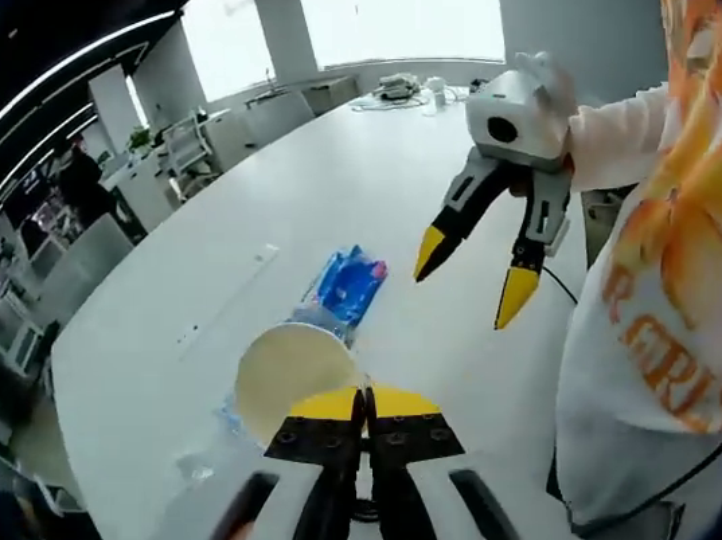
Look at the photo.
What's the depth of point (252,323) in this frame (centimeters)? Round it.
45cm
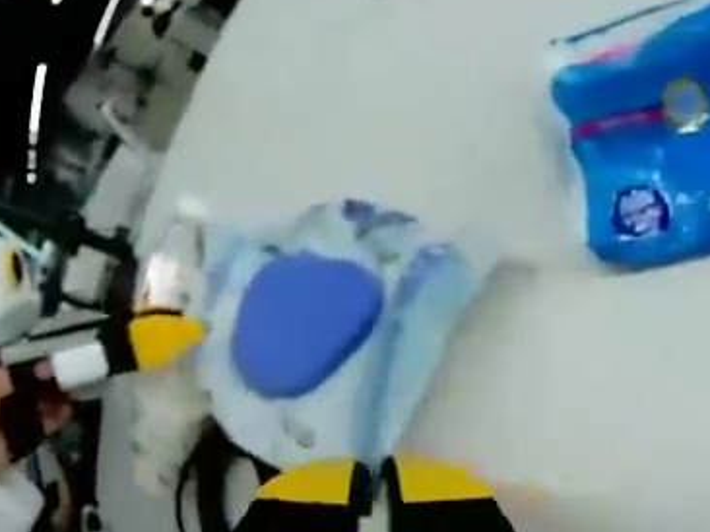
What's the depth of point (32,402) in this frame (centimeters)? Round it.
20cm
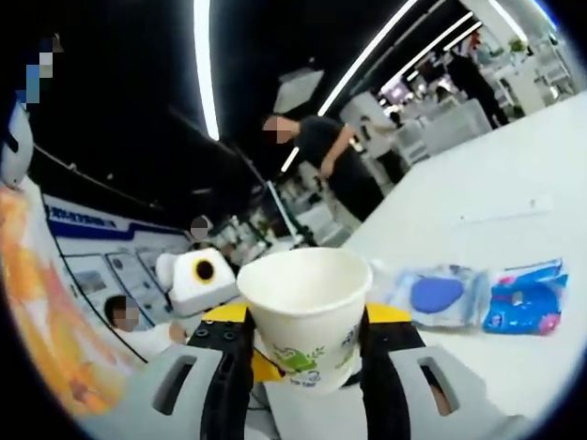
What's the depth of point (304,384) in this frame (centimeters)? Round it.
9cm
